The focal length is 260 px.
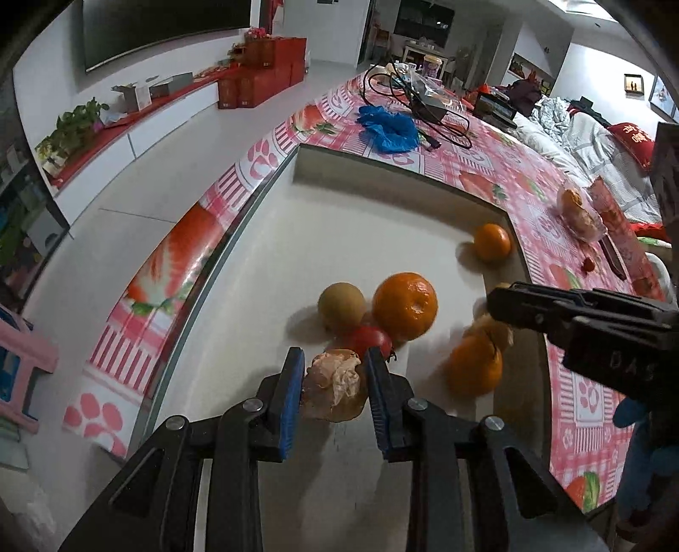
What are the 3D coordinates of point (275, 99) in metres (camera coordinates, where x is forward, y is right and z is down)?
(1.708, -0.481, -1.575)

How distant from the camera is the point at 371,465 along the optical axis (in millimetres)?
111

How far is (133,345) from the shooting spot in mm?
113

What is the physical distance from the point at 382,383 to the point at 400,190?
17.8 cm

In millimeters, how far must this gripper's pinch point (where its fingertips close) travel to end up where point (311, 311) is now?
35

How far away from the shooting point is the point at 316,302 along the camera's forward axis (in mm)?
159

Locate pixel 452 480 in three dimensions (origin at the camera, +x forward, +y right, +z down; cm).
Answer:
(4.6, 2.9, 4.7)

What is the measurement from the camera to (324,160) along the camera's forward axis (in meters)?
0.206

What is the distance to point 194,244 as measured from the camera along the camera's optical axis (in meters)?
0.152

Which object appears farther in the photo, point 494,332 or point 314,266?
point 314,266

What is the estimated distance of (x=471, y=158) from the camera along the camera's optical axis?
0.330 metres

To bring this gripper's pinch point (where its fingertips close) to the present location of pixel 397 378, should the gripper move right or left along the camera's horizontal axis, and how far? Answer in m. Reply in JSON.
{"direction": "right", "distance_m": 0.025}

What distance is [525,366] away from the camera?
13.6 centimetres

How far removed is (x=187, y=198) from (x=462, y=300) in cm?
114.9

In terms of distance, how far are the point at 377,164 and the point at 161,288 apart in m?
0.189

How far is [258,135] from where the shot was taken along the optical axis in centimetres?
131.7

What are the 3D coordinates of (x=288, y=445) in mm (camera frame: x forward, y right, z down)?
(72, -14, 50)

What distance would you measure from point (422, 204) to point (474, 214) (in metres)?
0.052

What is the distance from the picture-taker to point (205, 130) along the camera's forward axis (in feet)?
4.257

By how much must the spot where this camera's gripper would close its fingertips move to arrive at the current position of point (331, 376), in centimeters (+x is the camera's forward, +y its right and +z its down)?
(-2.5, -0.1, 0.1)

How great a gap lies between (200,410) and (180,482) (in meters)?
0.075

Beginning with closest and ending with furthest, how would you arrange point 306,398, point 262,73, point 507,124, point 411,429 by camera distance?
point 411,429 < point 306,398 < point 507,124 < point 262,73

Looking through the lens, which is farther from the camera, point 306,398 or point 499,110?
point 499,110

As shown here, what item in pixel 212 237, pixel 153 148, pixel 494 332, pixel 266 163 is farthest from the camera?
pixel 153 148

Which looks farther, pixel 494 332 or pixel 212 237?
pixel 212 237

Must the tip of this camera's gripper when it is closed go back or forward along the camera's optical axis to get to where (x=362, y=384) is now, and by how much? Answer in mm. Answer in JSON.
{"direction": "back", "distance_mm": 23}

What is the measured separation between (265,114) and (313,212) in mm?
1838
